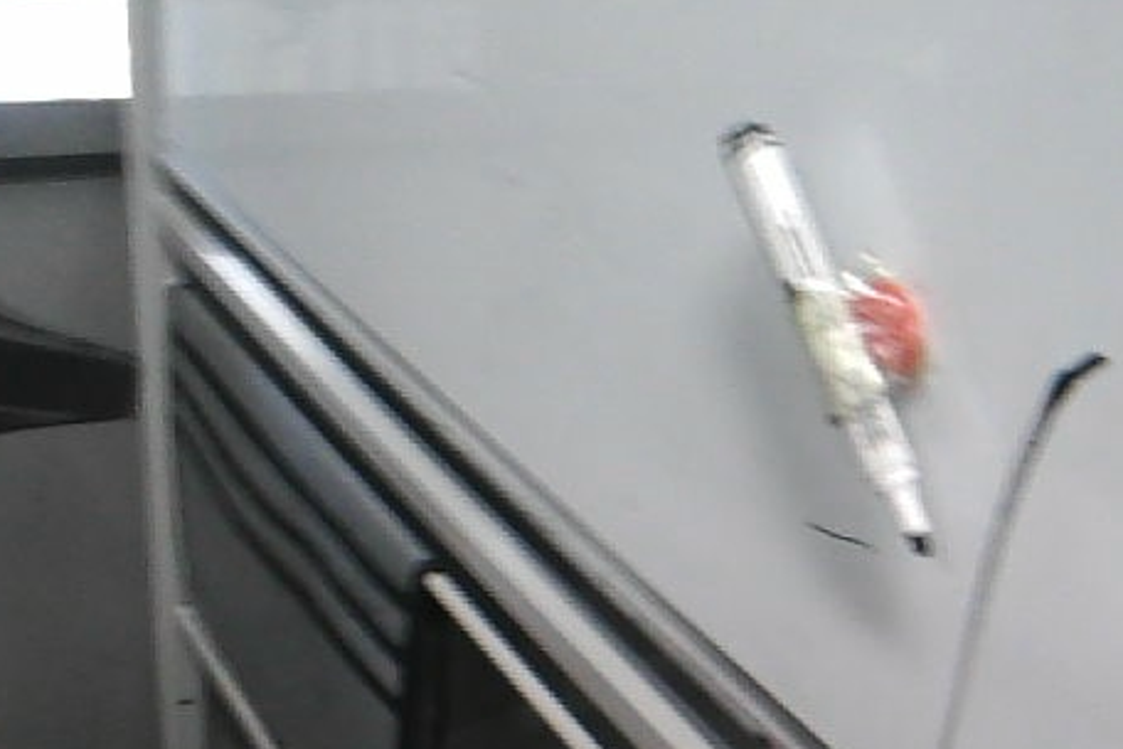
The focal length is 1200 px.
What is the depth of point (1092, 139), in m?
0.280
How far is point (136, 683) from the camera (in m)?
1.121
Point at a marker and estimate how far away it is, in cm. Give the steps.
Pixel: (769, 190)
Edges: (744, 126), (923, 555)
Apparent size = √((923 − 744)² + (555 − 126)²) = 465 px
Actual size ≈ 13.3 cm
Depth = focal length × actual size / apparent size = 1200 × 13.3 / 465 = 34.3 cm
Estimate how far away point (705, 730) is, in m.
0.473
